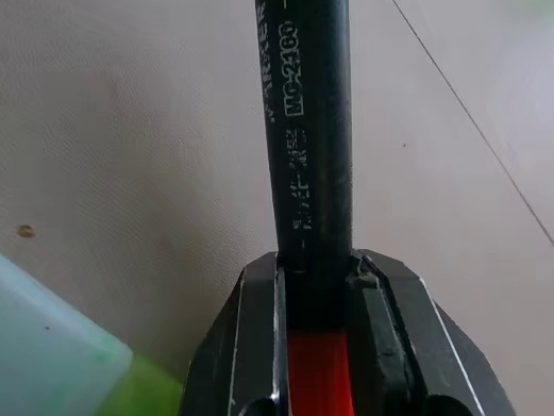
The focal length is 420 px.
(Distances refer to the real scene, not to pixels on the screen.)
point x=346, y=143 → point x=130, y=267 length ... 5.6cm
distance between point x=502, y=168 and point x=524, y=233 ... 4.0cm
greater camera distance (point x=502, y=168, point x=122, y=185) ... point x=502, y=168
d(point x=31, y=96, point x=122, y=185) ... 2.6cm
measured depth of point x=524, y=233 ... 23.7cm
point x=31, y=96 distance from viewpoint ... 9.0cm
